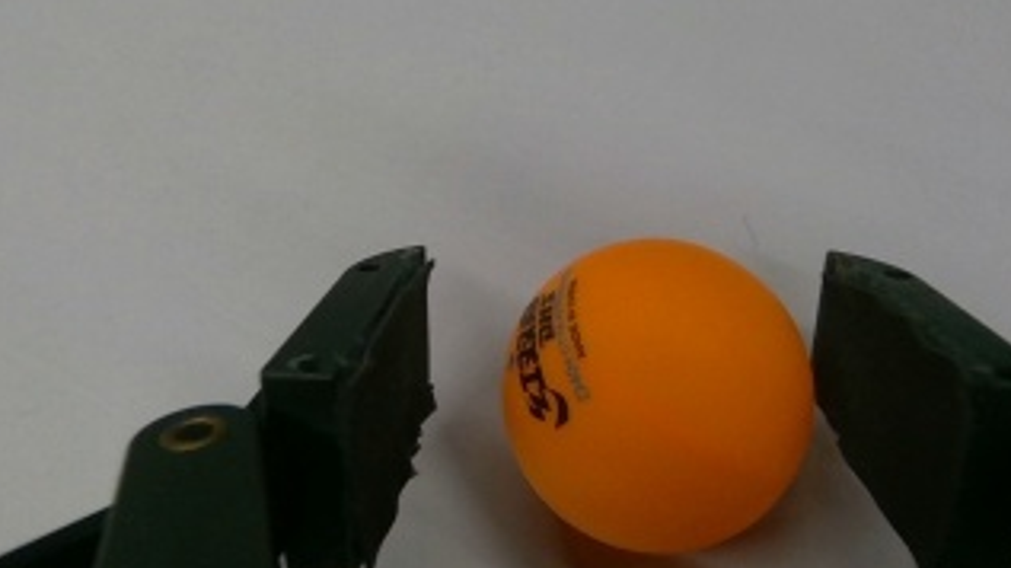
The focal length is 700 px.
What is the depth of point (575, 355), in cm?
7.9
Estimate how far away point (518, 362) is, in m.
0.085
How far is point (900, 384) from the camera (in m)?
0.074
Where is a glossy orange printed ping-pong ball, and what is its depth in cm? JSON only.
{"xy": [655, 378], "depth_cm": 7.8}
